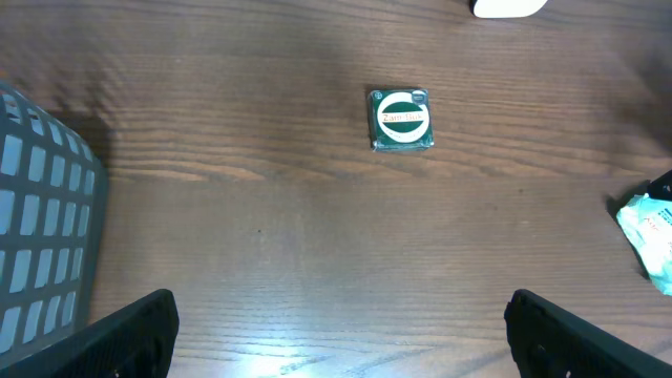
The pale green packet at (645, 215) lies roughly 429 millimetres from the fingertips.
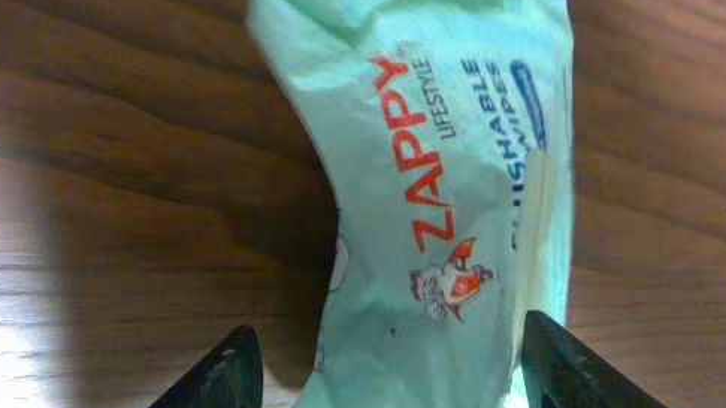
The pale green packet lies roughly 64 millimetres from the fingertips.
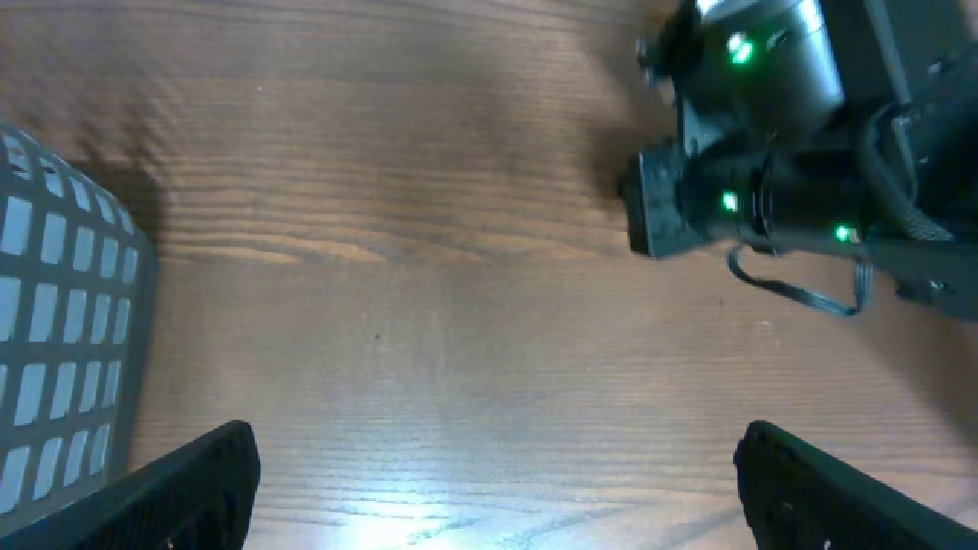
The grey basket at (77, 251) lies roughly 264 millimetres from the fingertips.
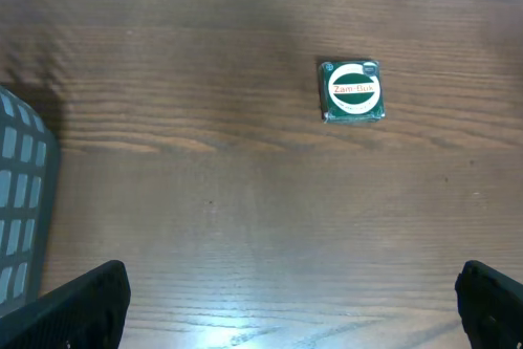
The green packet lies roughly 294 millimetres from the fingertips.
